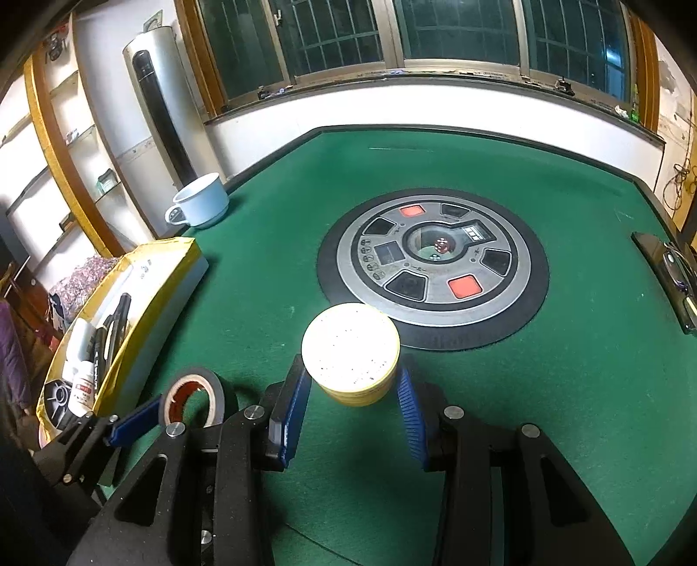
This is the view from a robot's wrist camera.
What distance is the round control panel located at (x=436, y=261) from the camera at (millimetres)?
The camera is 226mm from the round control panel located at (x=436, y=261).

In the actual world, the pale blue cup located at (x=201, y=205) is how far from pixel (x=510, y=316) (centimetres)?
About 40cm, straight-line.

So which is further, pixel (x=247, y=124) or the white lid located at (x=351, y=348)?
Pixel (x=247, y=124) sits farther back.

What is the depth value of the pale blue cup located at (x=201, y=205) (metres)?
Somewhere near 0.33m.

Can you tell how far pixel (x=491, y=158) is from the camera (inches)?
Depth: 14in.

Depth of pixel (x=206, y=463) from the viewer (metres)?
Pixel (x=206, y=463) sits about 0.06m away.

